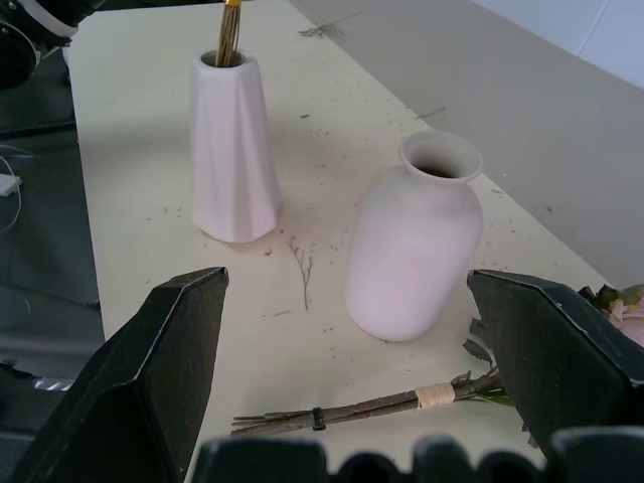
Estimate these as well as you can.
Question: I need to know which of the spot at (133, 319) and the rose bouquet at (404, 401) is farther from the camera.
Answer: The rose bouquet at (404, 401) is the more distant one.

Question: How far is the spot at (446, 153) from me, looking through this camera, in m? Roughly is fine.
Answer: Looks like 0.23 m.

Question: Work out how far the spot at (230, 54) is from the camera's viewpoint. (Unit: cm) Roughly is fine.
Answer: About 26 cm.

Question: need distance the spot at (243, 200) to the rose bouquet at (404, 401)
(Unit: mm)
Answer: Estimated: 183 mm.

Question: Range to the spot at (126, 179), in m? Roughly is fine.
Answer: 0.39 m from the camera.

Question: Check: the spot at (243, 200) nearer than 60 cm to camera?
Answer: yes

